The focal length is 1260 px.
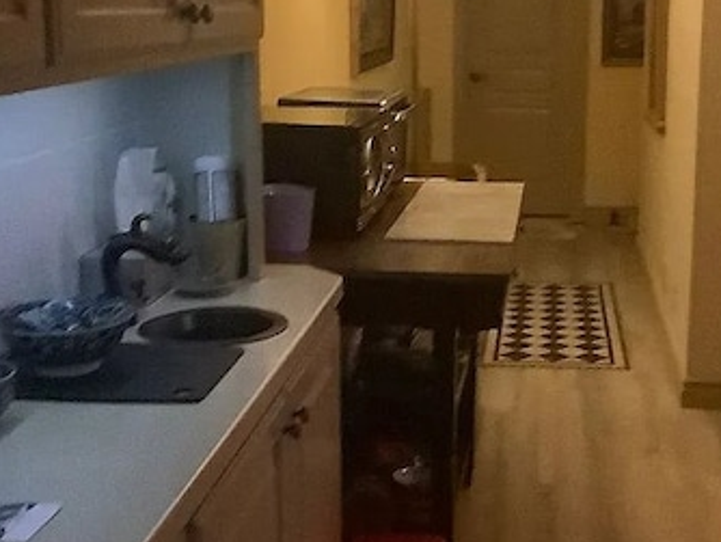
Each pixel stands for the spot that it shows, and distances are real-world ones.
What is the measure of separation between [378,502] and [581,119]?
5.10 metres

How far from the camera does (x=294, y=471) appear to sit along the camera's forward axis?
87.4 inches

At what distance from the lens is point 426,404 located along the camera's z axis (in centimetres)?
330

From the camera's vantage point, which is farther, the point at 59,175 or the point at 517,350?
the point at 517,350

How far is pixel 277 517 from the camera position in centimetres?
210

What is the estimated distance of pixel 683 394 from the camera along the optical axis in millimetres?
4585

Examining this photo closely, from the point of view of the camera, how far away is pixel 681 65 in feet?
16.5

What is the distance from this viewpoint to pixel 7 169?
2135mm

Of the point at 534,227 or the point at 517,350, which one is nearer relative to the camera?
the point at 517,350

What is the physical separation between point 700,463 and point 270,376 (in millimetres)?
2408

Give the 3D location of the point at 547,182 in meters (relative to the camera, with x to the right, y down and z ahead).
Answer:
(1.21, -0.57, 8.10)

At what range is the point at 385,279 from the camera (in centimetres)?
282

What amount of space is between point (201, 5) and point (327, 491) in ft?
3.27

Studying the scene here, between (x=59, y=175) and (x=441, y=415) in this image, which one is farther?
(x=441, y=415)

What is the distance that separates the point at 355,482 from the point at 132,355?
122 cm

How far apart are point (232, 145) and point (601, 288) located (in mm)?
4004

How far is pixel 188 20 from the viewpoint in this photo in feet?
6.75

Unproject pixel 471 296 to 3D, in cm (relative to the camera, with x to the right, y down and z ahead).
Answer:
(25, 6, 280)

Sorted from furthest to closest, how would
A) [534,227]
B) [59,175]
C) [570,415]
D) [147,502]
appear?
[534,227], [570,415], [59,175], [147,502]

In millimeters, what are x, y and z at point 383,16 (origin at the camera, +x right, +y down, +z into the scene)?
(110, -1223, 6042)

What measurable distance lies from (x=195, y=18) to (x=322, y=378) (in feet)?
2.47

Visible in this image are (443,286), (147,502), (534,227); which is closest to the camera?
(147,502)

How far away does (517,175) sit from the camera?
8.10 metres
